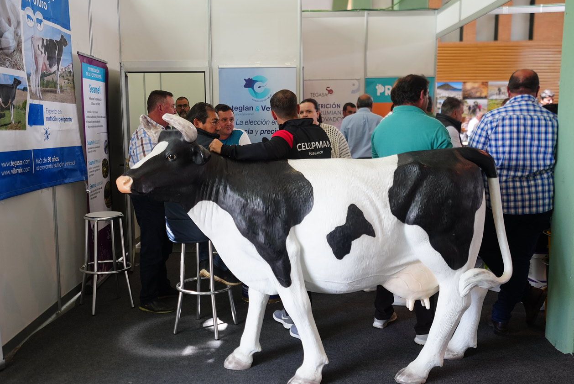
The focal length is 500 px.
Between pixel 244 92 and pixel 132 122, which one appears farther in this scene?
pixel 132 122

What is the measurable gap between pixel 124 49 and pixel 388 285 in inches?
162

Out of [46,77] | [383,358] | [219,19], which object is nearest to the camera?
[383,358]

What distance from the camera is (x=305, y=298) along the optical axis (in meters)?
2.52

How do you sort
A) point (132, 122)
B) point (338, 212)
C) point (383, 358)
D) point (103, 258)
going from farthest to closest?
point (132, 122) > point (103, 258) > point (383, 358) > point (338, 212)

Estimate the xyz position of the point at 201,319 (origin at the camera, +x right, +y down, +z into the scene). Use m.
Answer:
(-0.62, 0.93, 3.62)

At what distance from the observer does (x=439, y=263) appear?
2.53 meters

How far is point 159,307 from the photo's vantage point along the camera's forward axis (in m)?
3.78

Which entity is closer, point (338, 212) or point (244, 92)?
point (338, 212)

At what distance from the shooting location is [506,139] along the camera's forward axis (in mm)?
3041

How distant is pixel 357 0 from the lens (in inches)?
387

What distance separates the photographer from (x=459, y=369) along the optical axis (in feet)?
9.26

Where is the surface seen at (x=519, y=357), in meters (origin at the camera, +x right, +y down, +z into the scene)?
(1.38, 0.98, 2.96)

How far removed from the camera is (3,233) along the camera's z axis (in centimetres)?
308

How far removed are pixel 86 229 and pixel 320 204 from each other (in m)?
2.28

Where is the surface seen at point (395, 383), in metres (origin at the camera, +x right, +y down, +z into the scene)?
(0.58, 1.03, 2.67)

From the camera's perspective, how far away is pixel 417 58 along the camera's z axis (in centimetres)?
797

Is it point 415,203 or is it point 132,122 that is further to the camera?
point 132,122

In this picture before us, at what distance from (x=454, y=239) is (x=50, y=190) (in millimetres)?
2883

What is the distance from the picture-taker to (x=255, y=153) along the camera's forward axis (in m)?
2.61

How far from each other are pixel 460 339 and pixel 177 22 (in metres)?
4.27

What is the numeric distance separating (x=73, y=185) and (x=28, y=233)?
0.81 meters

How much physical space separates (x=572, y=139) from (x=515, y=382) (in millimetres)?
1404
